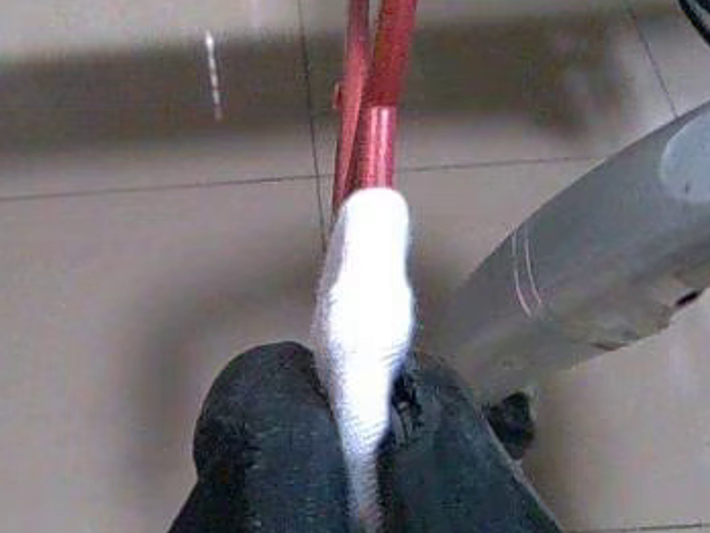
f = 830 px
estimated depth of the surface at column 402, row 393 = 7.8cm
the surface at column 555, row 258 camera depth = 49.1cm
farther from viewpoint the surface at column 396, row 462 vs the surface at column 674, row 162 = The surface at column 674, row 162
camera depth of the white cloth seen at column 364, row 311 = 8.2cm
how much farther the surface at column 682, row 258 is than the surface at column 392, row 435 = 34.8cm
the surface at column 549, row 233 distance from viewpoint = 50.1cm
